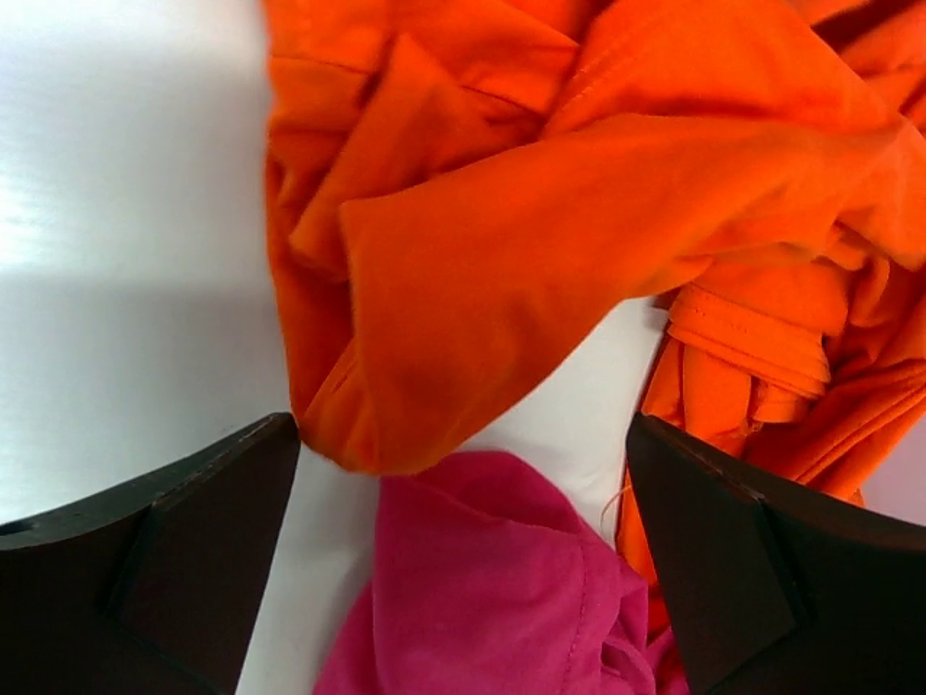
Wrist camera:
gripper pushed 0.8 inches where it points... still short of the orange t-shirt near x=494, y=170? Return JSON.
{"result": true}
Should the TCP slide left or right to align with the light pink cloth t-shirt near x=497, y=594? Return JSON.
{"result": "right"}
